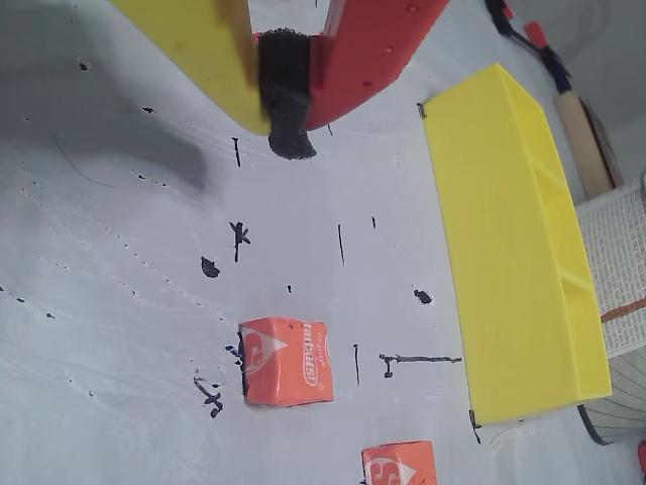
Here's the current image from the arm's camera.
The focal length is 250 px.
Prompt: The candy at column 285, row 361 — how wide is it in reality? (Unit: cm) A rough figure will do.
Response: about 5 centimeters

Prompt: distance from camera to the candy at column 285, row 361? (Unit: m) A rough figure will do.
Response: about 0.13 meters

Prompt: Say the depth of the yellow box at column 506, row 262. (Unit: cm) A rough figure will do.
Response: about 25 centimeters

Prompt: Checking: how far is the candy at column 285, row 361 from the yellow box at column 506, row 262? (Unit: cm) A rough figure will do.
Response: about 24 centimeters

